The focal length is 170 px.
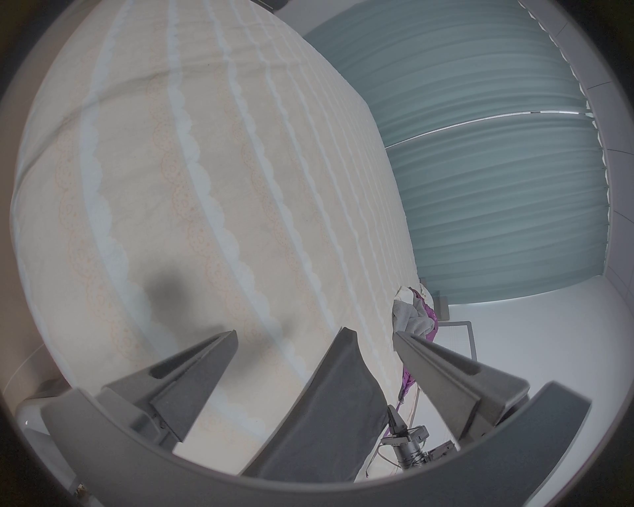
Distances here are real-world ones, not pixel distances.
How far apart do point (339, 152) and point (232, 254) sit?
32.4 cm

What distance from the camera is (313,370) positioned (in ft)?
0.607

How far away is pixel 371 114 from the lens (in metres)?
0.976

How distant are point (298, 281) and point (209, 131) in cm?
17.6

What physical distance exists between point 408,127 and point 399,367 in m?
1.669

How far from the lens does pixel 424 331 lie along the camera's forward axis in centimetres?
46.8

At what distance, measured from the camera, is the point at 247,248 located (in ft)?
0.471

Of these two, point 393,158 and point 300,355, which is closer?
point 300,355

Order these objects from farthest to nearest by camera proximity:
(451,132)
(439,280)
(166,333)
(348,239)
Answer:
(439,280)
(451,132)
(348,239)
(166,333)

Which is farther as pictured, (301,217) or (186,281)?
(301,217)

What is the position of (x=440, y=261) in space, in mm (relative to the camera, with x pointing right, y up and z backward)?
(1215, -75, -1458)

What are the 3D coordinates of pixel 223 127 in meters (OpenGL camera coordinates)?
(-0.091, 0.123, -0.130)

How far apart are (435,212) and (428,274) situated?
649 millimetres

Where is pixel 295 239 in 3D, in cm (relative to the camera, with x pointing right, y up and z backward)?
(-2.4, 1.7, -19.4)

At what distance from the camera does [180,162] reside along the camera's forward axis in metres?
0.100

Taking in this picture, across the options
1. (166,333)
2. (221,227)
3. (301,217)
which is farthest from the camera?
(301,217)

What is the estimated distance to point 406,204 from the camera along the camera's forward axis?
1.422 metres

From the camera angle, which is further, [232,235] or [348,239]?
[348,239]

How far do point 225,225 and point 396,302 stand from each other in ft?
1.722

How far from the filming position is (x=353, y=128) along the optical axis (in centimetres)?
46.9

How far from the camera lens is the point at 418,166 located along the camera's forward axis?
1234mm

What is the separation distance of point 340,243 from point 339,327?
131 millimetres

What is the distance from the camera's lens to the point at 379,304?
0.392 m
